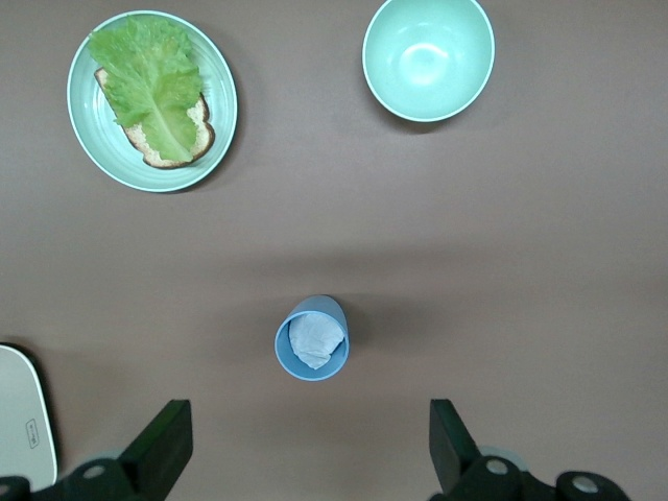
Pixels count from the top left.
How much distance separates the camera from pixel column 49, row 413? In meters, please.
0.579 meters
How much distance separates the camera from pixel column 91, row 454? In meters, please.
0.590 meters
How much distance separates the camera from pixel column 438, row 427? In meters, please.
0.134 meters
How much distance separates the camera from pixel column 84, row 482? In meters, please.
0.099 meters
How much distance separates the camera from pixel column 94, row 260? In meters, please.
0.532 meters
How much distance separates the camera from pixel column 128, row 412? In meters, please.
0.573 meters
